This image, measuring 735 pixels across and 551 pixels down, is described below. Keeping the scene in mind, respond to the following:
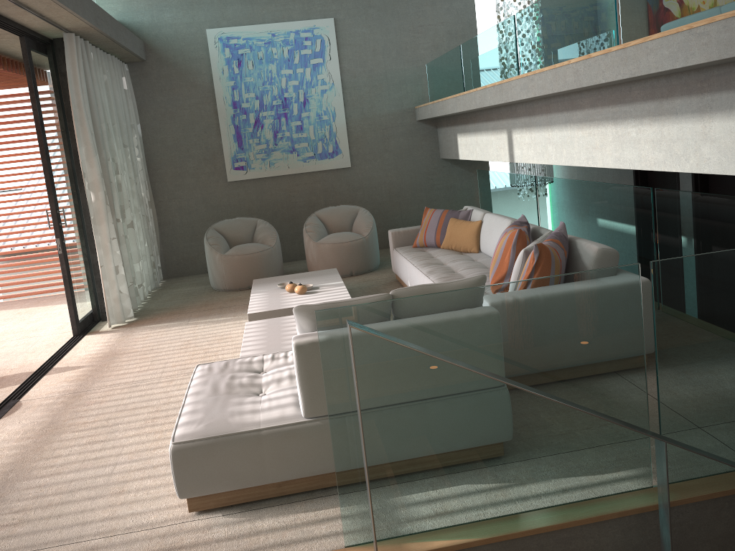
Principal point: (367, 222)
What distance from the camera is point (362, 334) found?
245 cm

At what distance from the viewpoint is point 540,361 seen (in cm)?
256

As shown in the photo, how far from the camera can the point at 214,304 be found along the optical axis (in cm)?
694

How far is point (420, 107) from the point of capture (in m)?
8.66

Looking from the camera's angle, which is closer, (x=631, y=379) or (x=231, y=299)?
(x=631, y=379)

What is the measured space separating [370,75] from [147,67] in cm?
299

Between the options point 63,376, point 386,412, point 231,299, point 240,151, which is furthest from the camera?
point 240,151

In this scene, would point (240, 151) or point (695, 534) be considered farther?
point (240, 151)

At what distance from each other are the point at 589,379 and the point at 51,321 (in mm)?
6348

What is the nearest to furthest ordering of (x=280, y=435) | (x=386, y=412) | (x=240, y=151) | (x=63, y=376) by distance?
(x=386, y=412), (x=280, y=435), (x=63, y=376), (x=240, y=151)

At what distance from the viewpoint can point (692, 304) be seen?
2.63m

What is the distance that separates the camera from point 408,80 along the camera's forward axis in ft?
29.4

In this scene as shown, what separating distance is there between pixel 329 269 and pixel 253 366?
3.29 metres

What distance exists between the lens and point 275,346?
14.5 feet

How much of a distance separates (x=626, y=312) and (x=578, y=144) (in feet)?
8.47

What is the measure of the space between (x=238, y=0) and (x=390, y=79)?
90.7 inches

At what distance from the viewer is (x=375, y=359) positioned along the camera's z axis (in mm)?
2465

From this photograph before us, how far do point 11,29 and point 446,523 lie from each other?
17.8ft

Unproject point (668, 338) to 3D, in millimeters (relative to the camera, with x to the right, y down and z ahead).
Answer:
(1250, 482, 2634)

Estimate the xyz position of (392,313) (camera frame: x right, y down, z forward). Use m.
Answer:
(0.10, 0.35, 2.45)

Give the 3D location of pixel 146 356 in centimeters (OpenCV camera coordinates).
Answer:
(-187, 113, 536)

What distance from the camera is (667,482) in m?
2.44

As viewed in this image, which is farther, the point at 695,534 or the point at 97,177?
the point at 97,177
